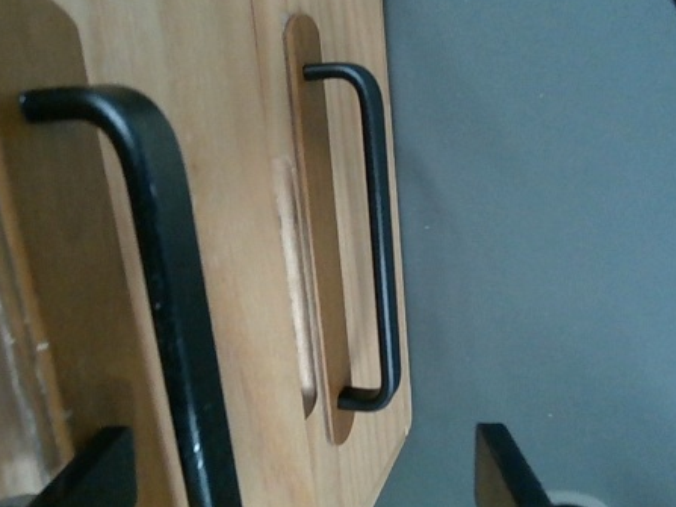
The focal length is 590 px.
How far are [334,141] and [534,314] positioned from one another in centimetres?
19.2

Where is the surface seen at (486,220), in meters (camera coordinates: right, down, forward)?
(0.097, -0.022, 0.381)

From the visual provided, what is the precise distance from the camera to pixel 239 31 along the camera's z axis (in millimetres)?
207

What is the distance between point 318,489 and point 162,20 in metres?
0.220

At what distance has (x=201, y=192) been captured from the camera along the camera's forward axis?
18.9 cm

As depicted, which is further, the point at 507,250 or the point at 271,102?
the point at 507,250

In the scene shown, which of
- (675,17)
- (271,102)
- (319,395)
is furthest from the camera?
(675,17)

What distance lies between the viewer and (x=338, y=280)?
0.293 m

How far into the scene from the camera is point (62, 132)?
0.131 metres

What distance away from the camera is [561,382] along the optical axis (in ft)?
1.299

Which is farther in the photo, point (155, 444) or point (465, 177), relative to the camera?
point (465, 177)

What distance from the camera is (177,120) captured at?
0.579ft

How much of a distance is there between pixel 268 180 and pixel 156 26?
0.078 metres

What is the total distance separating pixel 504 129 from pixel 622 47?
0.254ft

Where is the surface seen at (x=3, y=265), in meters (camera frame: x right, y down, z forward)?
(-0.071, 0.003, 0.122)

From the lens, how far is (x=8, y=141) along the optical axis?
0.390ft

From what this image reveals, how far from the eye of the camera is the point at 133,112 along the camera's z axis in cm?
11.7

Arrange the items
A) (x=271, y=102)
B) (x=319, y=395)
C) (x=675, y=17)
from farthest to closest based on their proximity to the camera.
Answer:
(x=675, y=17)
(x=319, y=395)
(x=271, y=102)

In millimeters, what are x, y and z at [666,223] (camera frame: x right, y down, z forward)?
(192, -18, 340)

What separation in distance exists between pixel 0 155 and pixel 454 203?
1.004 feet

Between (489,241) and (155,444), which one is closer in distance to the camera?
(155,444)

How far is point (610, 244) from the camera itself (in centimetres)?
35.6
